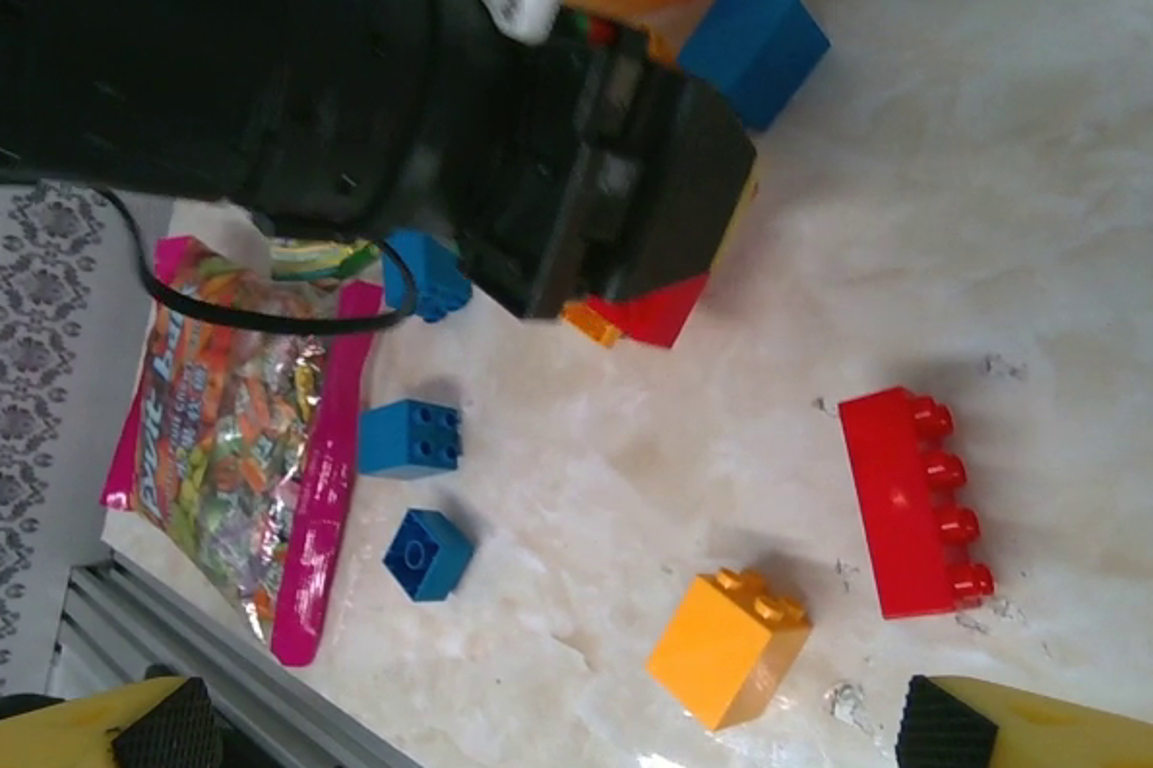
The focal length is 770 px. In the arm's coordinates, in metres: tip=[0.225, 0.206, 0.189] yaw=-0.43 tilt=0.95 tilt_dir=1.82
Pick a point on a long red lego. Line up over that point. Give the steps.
Long red lego: pixel (911, 501)
Spot straight below the gripper: (956, 647)
Offset right in the image ≈ 0.001 m
Offset up in the image ≈ 0.040 m
Image right, in the arm's axes = (cos(yaw), sin(yaw)) = (cos(-0.43), sin(-0.43)) = (0.909, -0.417)
Image up, in the arm's axes = (-sin(yaw), cos(yaw)) = (0.417, 0.909)
Move = offset right · image right + offset up · image up = 0.001 · (0.909, -0.417) + 0.040 · (0.417, 0.909) = (0.018, 0.036) m
Goal = tip + move = (0.225, 0.206) + (0.018, 0.036) = (0.243, 0.242) m
Distance to move = √(0.018² + 0.036²) = 0.040 m
Lined up before moving (within 0.02 m)? 0.040 ≥ 0.02, so no
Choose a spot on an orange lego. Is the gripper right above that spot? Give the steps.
Orange lego: pixel (727, 646)
Spot straight below the gripper: (956, 647)
Offset right in the image ≈ -0.057 m
Offset up in the image ≈ 0.000 m
Image right, in the arm's axes = (cos(yaw), sin(yaw)) = (cos(-0.43), sin(-0.43)) = (0.909, -0.417)
Image up, in the arm's axes = (-sin(yaw), cos(yaw)) = (0.417, 0.909)
Move = offset right · image right + offset up · image up = -0.057 · (0.909, -0.417) + 0.000 · (0.417, 0.909) = (-0.052, 0.024) m
Goal = tip + move = (0.225, 0.206) + (-0.052, 0.024) = (0.173, 0.230) m
Distance to move = √((-0.052)² + 0.024²) = 0.057 m
Lined up (within 0.02 m)? 0.057 ≥ 0.02, so no
